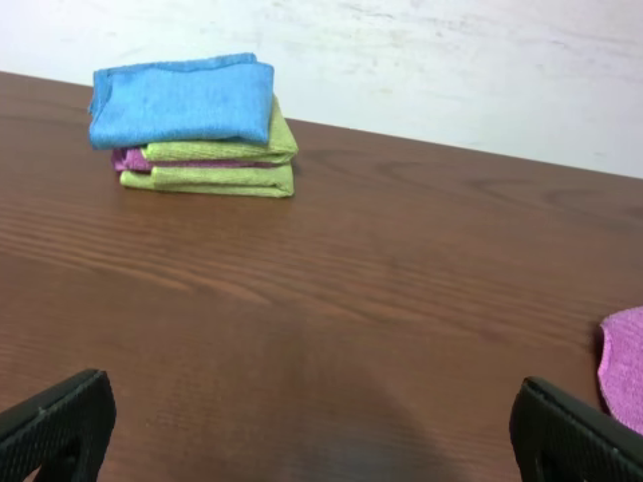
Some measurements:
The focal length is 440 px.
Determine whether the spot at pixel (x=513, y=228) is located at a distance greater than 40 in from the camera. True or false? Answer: false
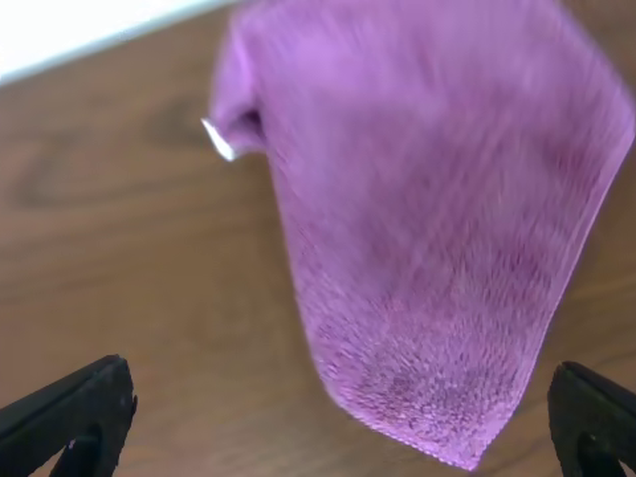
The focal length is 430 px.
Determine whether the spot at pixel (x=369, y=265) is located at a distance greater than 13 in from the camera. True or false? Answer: false
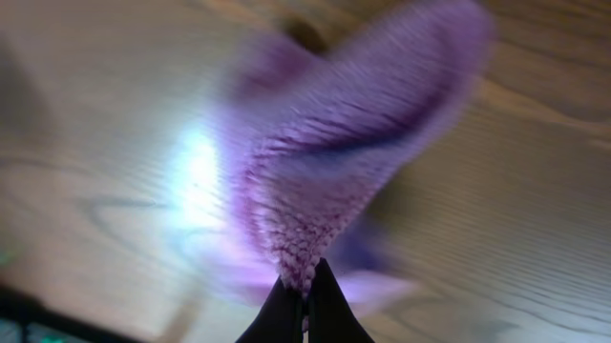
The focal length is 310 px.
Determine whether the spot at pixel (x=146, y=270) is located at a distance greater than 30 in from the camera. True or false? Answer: false
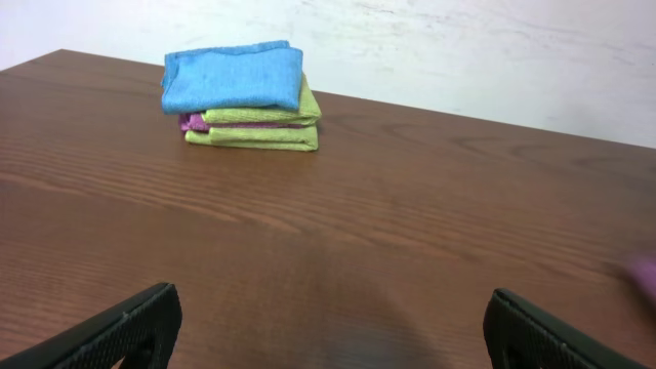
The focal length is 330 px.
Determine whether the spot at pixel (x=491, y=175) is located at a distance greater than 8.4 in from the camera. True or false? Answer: true
